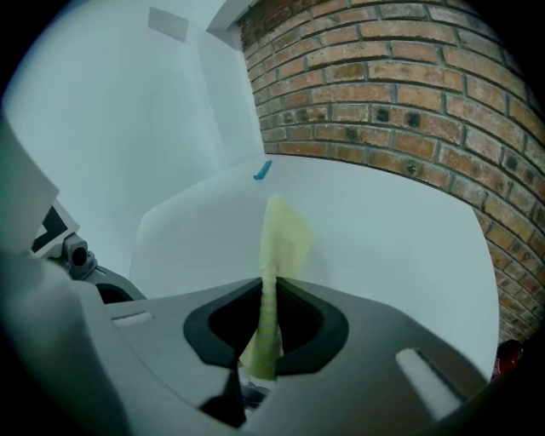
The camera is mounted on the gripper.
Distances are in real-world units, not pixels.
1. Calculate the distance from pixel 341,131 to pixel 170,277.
20.5 inches
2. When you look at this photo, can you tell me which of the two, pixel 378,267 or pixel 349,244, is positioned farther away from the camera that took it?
Pixel 349,244
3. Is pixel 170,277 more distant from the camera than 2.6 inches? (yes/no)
Yes
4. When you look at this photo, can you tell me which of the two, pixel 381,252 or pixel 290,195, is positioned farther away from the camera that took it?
Pixel 290,195
